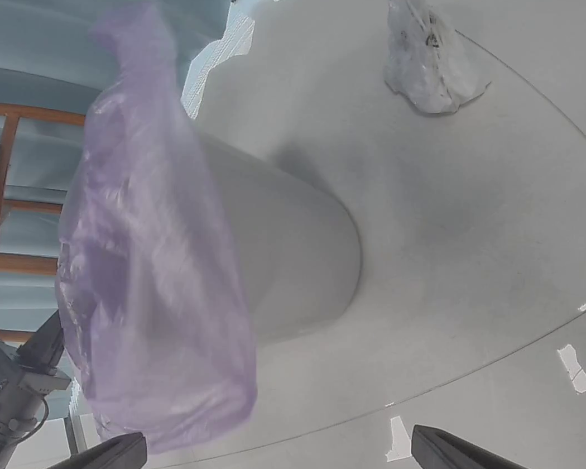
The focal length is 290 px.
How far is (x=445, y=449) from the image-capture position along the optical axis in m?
0.063

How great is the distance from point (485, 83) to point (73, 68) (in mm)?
700

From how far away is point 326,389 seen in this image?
1.028ft

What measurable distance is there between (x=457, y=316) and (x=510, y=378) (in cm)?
7.4

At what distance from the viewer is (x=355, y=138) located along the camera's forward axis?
0.346 meters

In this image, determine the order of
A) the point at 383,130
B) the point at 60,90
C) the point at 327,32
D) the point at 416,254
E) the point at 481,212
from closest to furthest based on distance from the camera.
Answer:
the point at 481,212 → the point at 416,254 → the point at 383,130 → the point at 327,32 → the point at 60,90

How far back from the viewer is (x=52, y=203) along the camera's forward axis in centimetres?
71.2

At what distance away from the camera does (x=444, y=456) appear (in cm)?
6.1

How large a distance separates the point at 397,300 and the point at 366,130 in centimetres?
19.7

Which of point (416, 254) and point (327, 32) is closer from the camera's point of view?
point (416, 254)

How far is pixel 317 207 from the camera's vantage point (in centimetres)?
27.6

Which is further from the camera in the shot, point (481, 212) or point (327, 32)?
point (327, 32)

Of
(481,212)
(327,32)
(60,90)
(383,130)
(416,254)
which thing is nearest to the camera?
(481,212)

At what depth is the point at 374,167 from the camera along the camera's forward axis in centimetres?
32.3

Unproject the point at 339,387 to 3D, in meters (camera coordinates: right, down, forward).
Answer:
(0.056, 0.176, 0.304)

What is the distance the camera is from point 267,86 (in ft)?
1.571

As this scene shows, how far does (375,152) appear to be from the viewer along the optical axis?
0.325 m

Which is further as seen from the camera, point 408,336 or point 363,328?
point 363,328

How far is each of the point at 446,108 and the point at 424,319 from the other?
20.7cm

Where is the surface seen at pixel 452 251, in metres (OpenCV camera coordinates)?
(0.150, 0.011, 0.252)

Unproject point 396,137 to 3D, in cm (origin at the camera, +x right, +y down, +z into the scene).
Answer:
(11.3, -11.0, 31.0)

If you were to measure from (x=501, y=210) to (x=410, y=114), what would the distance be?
0.142m

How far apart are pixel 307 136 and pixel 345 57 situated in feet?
0.404
